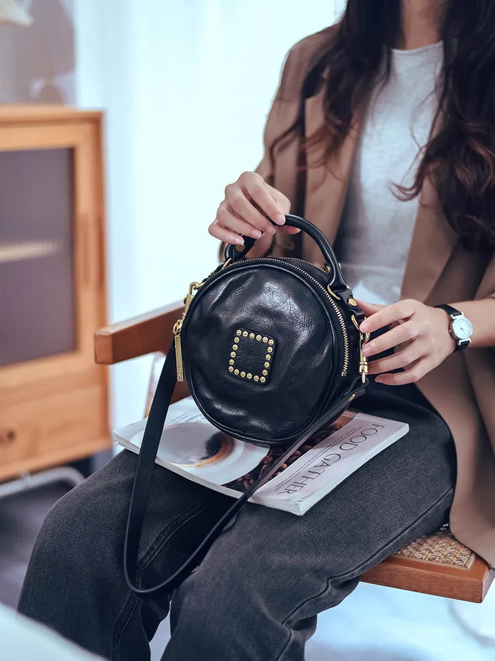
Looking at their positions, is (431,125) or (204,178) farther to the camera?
(204,178)

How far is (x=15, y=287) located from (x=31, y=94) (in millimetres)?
534

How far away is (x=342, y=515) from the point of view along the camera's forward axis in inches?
30.0

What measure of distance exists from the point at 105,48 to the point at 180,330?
114 cm

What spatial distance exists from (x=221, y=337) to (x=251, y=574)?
23cm

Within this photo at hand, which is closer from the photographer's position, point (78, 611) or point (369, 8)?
point (78, 611)

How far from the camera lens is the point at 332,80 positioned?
107 cm

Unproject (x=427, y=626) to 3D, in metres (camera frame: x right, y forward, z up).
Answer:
(0.29, 1.29, -0.47)

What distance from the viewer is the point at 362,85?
1.04 meters

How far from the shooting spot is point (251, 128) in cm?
150

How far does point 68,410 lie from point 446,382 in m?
1.01

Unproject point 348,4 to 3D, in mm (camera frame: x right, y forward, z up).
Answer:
(132, 1053, 425)

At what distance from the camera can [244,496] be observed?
2.40 feet

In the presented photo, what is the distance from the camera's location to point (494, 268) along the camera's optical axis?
895 mm

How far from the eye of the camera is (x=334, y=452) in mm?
813

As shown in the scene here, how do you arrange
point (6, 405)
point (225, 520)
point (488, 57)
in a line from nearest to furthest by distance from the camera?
point (225, 520)
point (488, 57)
point (6, 405)

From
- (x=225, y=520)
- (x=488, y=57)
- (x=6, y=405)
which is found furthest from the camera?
(x=6, y=405)

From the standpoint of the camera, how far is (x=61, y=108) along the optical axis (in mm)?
1633

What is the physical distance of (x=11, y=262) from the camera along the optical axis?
1.65 m

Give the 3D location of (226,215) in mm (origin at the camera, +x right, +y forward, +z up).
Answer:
(-24, 895, 128)

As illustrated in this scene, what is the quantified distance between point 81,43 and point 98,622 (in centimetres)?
141

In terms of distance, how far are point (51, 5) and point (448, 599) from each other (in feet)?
4.99

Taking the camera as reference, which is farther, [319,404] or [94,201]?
[94,201]
